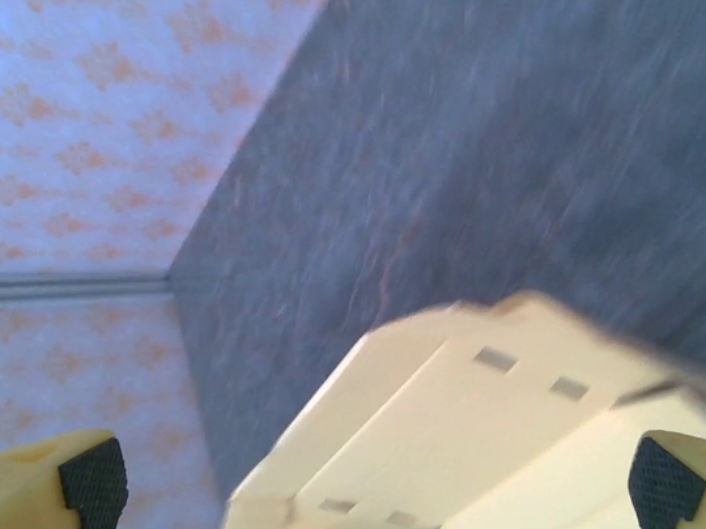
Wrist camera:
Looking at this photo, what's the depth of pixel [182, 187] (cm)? 69.1 cm
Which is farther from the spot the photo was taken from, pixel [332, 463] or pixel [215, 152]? pixel [215, 152]
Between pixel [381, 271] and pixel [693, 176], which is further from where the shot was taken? pixel [381, 271]
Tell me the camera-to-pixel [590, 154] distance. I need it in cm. 28.4 cm
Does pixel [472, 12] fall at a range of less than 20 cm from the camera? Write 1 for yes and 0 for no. 0
